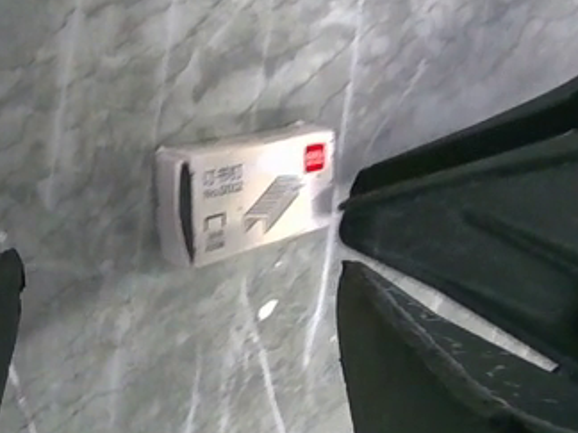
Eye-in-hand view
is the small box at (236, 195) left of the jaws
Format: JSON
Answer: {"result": false}
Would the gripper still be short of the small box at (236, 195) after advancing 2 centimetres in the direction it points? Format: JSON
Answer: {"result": true}
